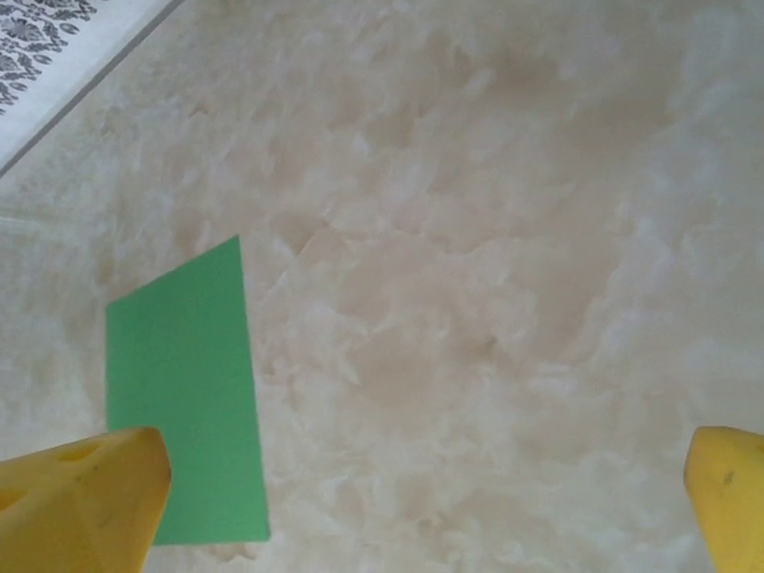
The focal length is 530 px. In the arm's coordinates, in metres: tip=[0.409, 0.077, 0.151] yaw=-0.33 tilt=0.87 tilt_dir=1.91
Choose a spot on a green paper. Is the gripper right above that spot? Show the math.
Green paper: at (179, 378)
Spot straight below the gripper: (640, 401)
Offset right in the picture ~ -0.323 m
Offset up in the picture ~ 0.004 m
Picture right, in the arm's axes = (cos(yaw), sin(yaw)) = (cos(-0.33), sin(-0.33)) = (0.946, -0.324)
Picture up, in the arm's axes = (-sin(yaw), cos(yaw)) = (0.324, 0.946)
Move = offset right * picture right + offset up * picture up = -0.323 * (0.946, -0.324) + 0.004 * (0.324, 0.946) = (-0.304, 0.108) m
Target = tip + move = (0.409, 0.077) + (-0.304, 0.108) = (0.105, 0.185) m
Length of the move = sqrt((-0.304)**2 + 0.108**2) = 0.323 m
Lined up (within 0.02 m)? 0.323 >= 0.02, so no
